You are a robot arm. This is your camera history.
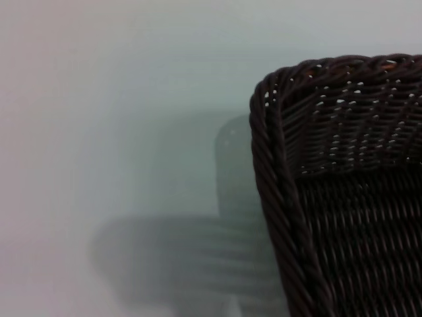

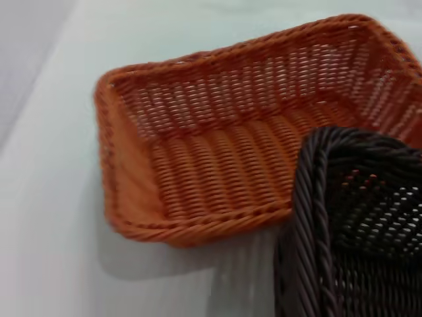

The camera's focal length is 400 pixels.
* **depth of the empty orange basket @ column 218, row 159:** 43.7 cm.
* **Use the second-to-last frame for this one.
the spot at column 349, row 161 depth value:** 28.5 cm.
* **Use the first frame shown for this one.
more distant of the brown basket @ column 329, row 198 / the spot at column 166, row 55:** The spot at column 166, row 55.
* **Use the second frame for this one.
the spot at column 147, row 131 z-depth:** 45.7 cm.
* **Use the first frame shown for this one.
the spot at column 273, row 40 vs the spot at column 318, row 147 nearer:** The spot at column 318, row 147.
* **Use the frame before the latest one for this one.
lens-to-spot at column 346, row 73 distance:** 22.2 cm.
